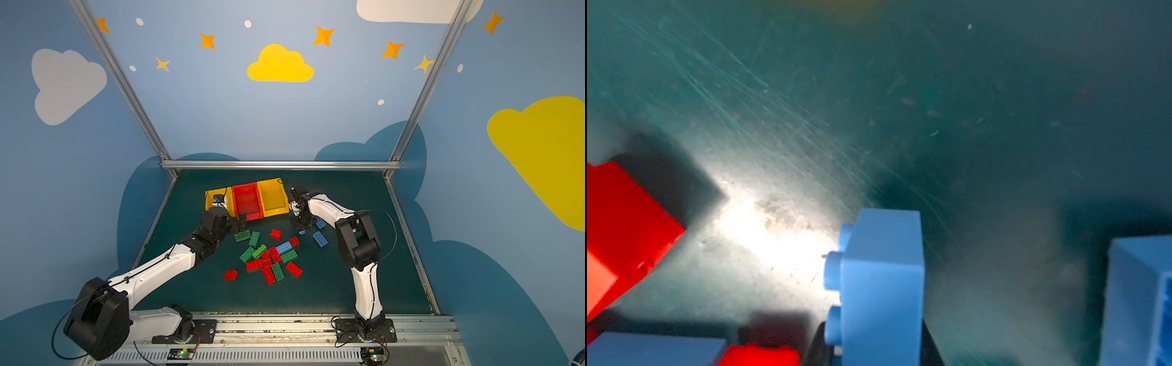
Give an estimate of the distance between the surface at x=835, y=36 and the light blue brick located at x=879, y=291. About 0.074 metres
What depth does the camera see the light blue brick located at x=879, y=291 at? About 0.067 metres
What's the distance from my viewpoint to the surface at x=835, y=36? About 0.092 metres
